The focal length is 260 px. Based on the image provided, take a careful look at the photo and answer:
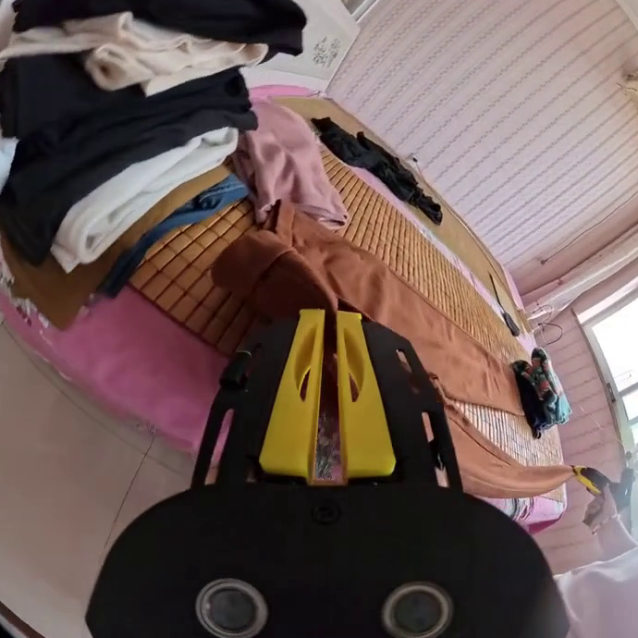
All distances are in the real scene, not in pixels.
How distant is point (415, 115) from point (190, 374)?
193.2 cm

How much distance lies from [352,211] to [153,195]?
1.789ft

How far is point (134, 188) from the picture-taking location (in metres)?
0.176

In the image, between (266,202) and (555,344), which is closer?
(266,202)

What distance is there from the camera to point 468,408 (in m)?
0.546

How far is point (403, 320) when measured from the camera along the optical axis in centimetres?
54.2

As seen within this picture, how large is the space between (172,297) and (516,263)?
250.7 cm

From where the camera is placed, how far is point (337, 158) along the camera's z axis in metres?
0.818

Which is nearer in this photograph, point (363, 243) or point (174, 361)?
point (174, 361)

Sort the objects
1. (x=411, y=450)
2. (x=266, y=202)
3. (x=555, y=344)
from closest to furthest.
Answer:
(x=411, y=450), (x=266, y=202), (x=555, y=344)

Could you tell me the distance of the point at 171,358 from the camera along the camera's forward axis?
0.263 metres

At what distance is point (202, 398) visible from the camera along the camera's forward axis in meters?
0.266

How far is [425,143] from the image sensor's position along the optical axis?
1.450 metres

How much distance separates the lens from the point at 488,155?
134.4 cm

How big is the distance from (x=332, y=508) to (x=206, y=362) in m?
0.269

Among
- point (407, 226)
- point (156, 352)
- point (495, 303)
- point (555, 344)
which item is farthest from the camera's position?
point (555, 344)

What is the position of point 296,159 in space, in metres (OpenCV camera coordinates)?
(-0.047, -0.305, 0.443)

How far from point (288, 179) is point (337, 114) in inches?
45.85

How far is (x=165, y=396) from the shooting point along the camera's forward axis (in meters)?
0.249

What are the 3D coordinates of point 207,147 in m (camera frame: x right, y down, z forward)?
(-0.127, -0.188, 0.236)

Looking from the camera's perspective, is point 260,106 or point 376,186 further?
point 376,186

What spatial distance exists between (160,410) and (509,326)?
1424mm

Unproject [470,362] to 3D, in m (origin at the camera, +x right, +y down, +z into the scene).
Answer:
(0.430, 0.129, 0.660)
